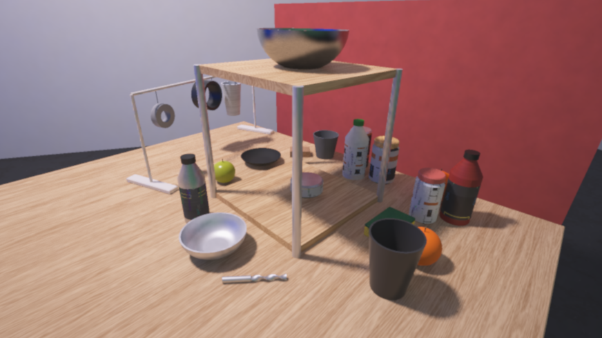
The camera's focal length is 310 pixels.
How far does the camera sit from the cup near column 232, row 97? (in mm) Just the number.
1040
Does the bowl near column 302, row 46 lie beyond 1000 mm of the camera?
No.
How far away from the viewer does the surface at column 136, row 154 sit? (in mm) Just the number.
1038
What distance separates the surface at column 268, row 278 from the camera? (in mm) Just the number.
537
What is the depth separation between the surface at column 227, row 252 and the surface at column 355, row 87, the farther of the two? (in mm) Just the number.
636
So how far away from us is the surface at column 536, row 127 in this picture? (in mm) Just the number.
852
